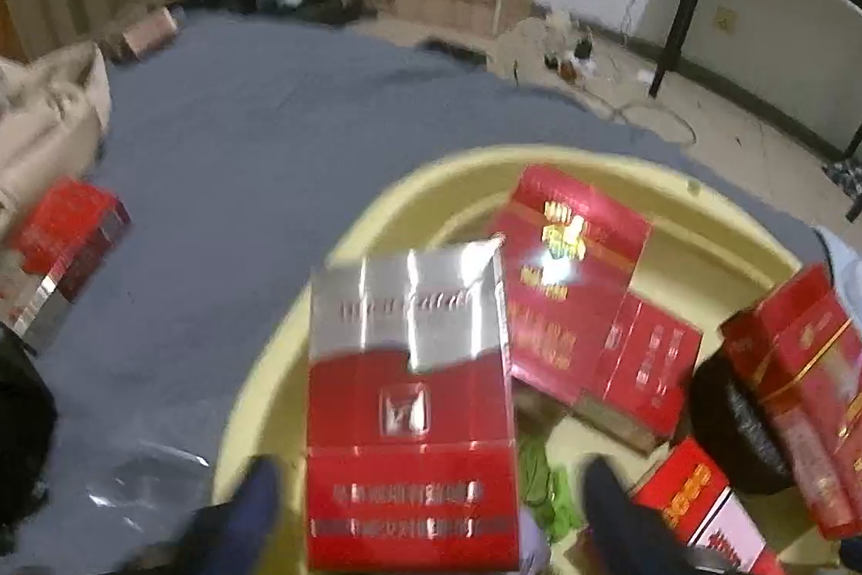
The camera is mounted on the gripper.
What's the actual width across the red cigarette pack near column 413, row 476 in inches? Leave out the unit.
2.0
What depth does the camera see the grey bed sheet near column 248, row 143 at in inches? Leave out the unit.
9.4
